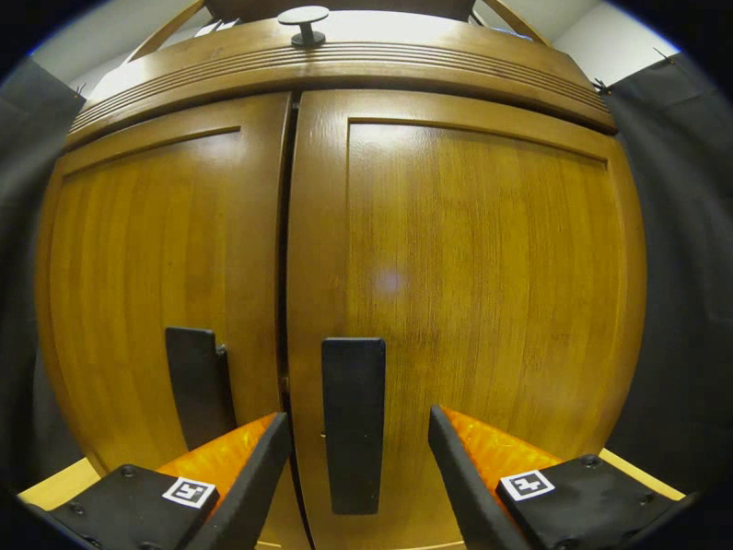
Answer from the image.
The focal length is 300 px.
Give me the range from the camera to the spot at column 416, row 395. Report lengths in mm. 160 mm
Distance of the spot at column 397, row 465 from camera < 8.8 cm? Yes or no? No
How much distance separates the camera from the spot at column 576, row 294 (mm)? 162 mm
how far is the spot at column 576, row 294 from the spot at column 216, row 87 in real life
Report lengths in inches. 11.7 in
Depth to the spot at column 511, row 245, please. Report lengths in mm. 161 mm
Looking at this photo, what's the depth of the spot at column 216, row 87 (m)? 0.150 m
